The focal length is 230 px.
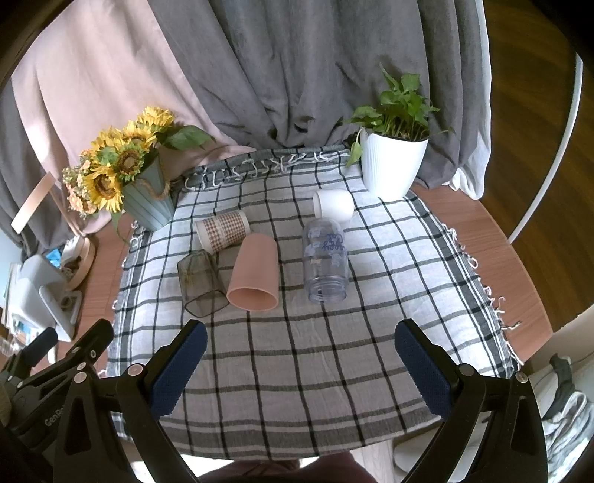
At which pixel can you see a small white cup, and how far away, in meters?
[332,206], 0.387 meters

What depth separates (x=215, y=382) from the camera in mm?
278

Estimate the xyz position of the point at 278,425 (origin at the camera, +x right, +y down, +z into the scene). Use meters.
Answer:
(-0.028, 0.222, 0.239)

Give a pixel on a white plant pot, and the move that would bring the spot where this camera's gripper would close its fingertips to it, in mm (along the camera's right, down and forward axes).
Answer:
[394,164], offset (176, -209, 253)

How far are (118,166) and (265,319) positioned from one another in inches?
14.32

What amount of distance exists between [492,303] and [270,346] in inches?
15.39

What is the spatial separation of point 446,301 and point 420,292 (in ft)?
0.162

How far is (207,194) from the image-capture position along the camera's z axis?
21.04 inches

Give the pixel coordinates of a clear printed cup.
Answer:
(325, 260)

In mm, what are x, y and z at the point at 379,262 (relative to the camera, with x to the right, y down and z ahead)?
(136, 12, 374)

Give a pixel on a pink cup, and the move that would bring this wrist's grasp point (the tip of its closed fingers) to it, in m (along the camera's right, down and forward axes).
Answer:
(254,273), offset (-0.064, -0.012, 0.180)

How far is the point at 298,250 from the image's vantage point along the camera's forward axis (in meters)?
0.405

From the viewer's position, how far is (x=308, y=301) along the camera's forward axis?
34.5 cm

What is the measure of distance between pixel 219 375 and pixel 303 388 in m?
0.122

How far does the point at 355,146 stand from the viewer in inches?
14.97

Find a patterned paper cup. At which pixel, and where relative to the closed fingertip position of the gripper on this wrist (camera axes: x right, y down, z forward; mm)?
(222, 231), offset (-136, -79, 252)

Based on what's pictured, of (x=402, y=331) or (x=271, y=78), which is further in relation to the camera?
(x=271, y=78)

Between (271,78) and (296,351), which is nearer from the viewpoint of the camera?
(296,351)

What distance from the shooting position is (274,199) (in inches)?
19.06

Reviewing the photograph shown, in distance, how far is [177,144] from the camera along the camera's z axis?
0.387 metres

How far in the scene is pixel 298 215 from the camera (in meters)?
0.457

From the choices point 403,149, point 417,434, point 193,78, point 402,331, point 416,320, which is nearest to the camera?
point 402,331

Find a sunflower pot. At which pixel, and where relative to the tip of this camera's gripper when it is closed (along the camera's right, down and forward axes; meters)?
(147, 204), offset (-0.332, -0.147, 0.281)
